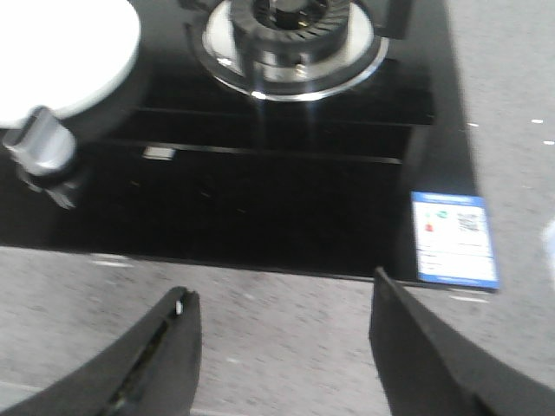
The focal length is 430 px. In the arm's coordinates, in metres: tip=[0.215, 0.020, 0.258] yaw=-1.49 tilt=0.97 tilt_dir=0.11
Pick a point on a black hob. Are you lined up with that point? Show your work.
Black hob: at (212, 164)
Going straight down, the gripper lands at: (299, 409)
Error right in the picture ~ -0.059 m
Error up in the picture ~ 0.167 m
Picture right, in the arm's axes = (cos(yaw), sin(yaw)) = (cos(-1.49), sin(-1.49)) = (0.081, -0.997)
Picture up, in the arm's axes = (-sin(yaw), cos(yaw)) = (0.997, 0.081)
Move = error right * picture right + error up * picture up = -0.059 * (0.081, -0.997) + 0.167 * (0.997, 0.081) = (0.162, 0.072) m
Target = tip + move = (0.215, 0.020) + (0.162, 0.072) = (0.377, 0.092) m
Distance to move = sqrt(0.162**2 + 0.072**2) = 0.177 m
Lined up (within 0.02 m)? 0.177 >= 0.02, so no
